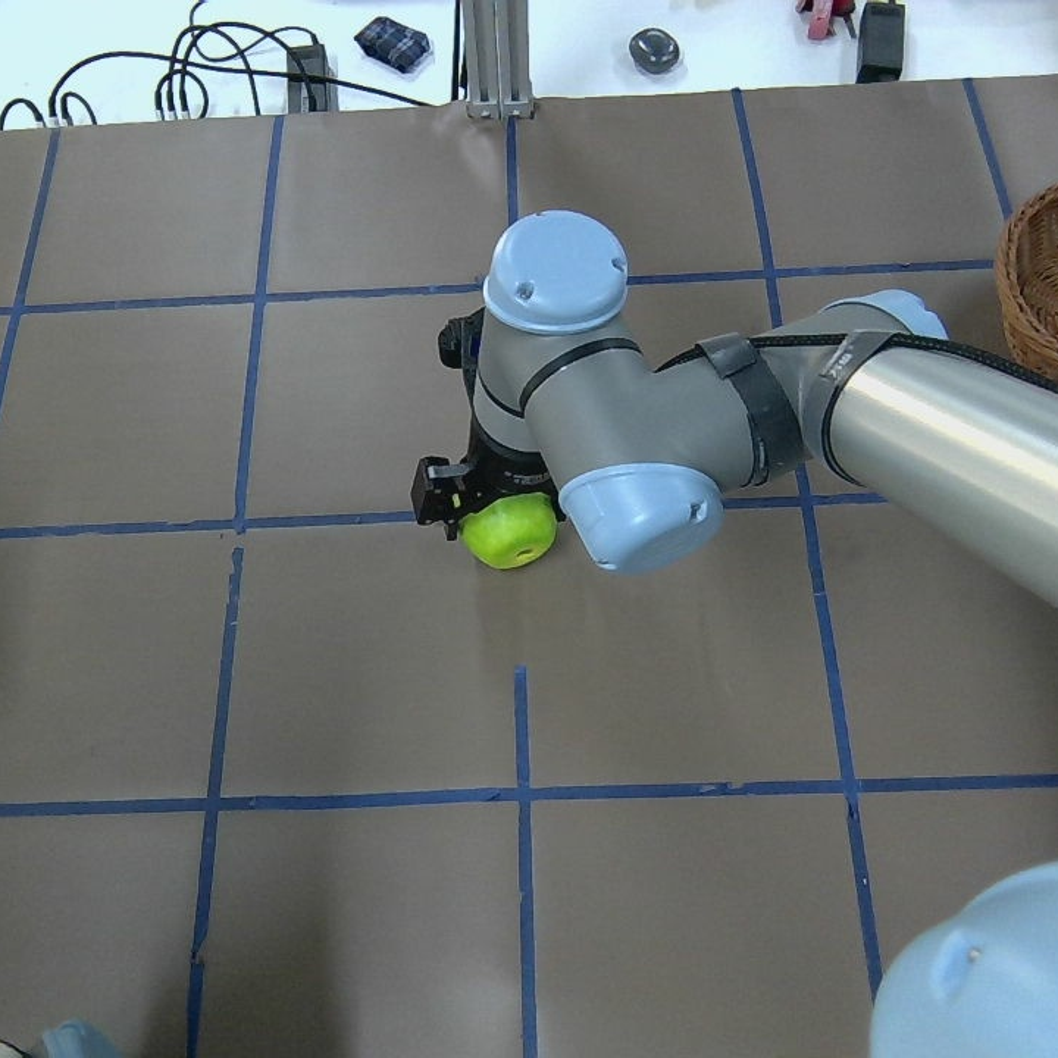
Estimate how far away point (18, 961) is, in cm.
75.7
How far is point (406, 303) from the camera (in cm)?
98.4
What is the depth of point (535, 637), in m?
0.84
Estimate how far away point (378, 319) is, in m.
0.98
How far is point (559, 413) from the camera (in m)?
0.54
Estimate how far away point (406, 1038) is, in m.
0.72
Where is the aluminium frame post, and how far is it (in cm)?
(495, 34), 97.3 cm
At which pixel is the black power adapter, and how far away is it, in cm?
(882, 25), 117.9 cm
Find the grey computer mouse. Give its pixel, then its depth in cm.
(654, 50), 119.5 cm
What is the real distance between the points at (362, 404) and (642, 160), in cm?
38.7
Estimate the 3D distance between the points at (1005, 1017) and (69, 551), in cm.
84.6
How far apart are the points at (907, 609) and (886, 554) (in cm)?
4.9
